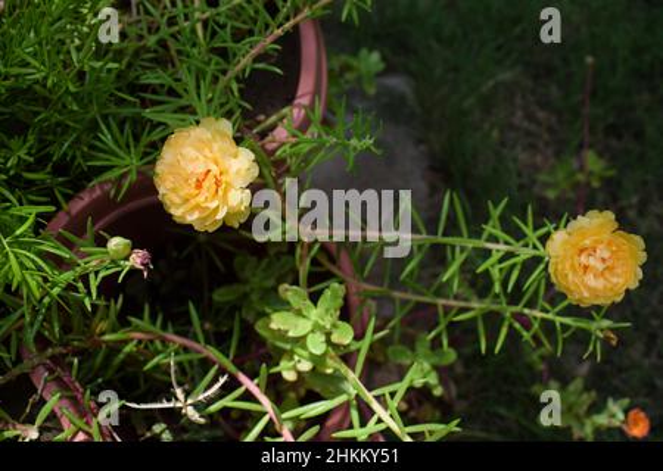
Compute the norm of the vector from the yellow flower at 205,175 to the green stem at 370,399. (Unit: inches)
Approximately 4.7 inches.
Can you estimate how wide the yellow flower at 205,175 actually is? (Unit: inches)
About 1.6 inches, judging by the image.
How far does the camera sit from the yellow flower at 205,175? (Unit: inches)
That's 20.6 inches.
